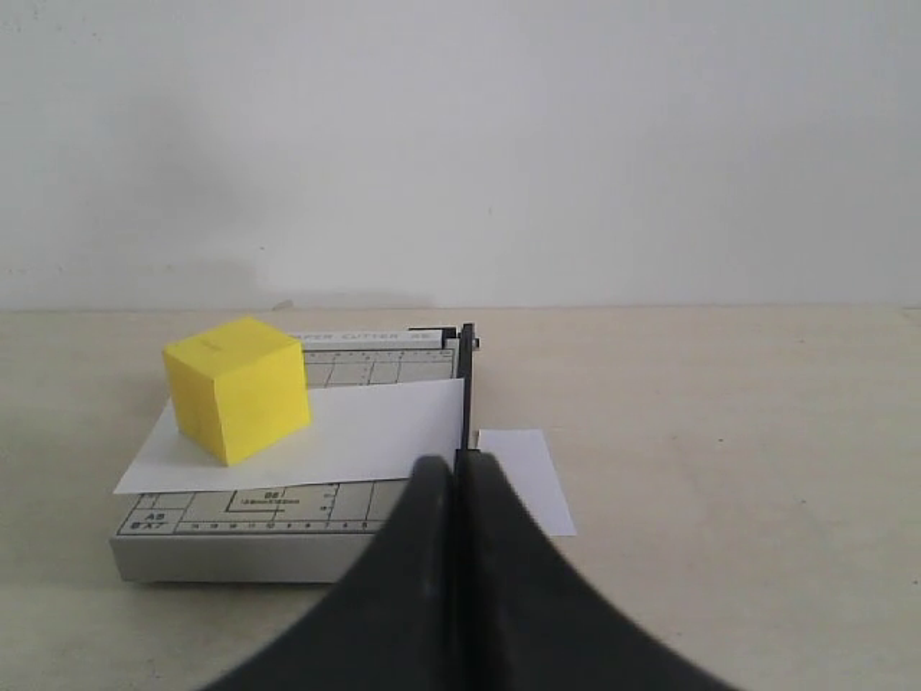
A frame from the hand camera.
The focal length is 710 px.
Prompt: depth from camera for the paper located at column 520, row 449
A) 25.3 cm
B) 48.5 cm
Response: B) 48.5 cm

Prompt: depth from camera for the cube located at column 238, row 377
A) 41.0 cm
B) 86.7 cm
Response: A) 41.0 cm

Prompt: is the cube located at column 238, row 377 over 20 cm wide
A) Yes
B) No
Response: B) No

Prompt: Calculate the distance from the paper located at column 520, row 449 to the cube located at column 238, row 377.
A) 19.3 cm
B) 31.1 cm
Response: A) 19.3 cm

